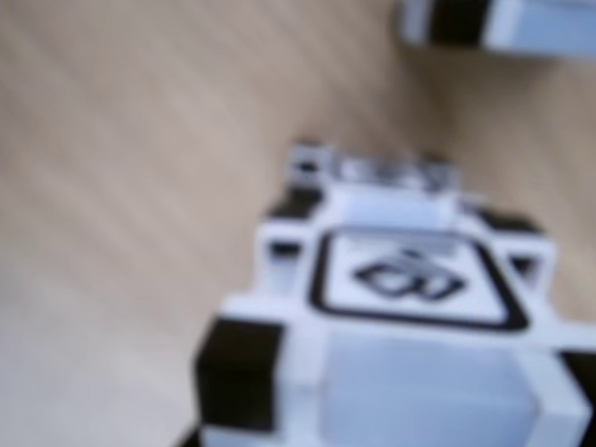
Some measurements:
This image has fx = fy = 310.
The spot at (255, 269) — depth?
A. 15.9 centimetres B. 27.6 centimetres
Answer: A. 15.9 centimetres
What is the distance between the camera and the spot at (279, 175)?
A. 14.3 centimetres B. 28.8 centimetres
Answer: A. 14.3 centimetres
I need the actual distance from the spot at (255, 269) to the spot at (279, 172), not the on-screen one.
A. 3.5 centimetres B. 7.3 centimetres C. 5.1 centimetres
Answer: C. 5.1 centimetres
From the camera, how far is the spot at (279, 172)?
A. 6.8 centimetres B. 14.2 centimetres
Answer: B. 14.2 centimetres
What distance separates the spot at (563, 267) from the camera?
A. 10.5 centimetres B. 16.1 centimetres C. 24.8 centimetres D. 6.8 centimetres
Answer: B. 16.1 centimetres
